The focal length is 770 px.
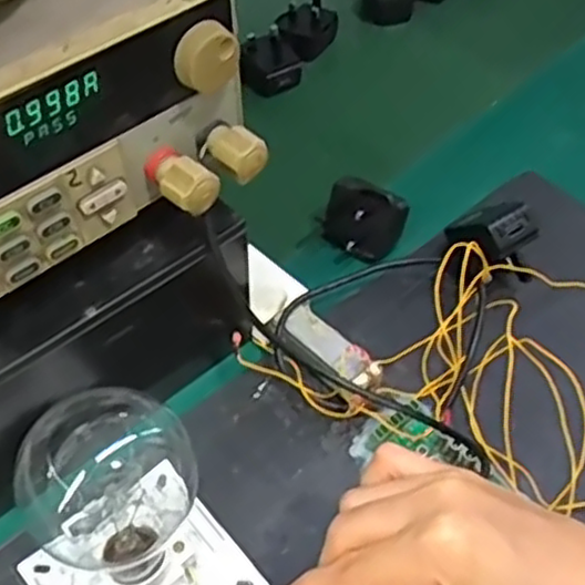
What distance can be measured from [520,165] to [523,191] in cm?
7.3

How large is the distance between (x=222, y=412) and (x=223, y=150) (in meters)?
0.159

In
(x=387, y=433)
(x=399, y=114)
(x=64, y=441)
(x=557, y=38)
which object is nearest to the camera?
(x=64, y=441)

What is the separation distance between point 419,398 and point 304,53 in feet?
1.084

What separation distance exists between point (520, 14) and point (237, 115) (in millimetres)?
480

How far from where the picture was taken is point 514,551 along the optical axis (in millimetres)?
258

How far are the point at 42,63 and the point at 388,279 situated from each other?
263 mm

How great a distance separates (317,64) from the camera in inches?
25.56

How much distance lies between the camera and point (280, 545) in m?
0.388

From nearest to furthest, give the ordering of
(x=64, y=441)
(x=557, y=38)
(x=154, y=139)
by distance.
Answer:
(x=64, y=441), (x=154, y=139), (x=557, y=38)

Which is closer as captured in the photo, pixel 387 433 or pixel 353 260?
pixel 387 433

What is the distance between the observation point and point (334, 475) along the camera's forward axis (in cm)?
41.5

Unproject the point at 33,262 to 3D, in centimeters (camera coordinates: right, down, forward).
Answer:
(-11.0, -1.3, 32.8)

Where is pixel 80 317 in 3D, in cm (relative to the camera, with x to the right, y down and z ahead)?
(-9.6, 1.1, 35.0)

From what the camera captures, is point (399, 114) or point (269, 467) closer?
point (269, 467)

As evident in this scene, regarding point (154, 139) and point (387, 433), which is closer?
point (154, 139)

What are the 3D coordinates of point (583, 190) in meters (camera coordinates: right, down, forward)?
(0.226, -0.080, 0.601)

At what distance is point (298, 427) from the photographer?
16.99 inches

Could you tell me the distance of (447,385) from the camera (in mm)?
441

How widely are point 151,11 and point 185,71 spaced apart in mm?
28

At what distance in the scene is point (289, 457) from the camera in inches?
16.57

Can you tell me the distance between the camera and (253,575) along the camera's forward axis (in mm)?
376

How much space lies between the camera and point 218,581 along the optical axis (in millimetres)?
375
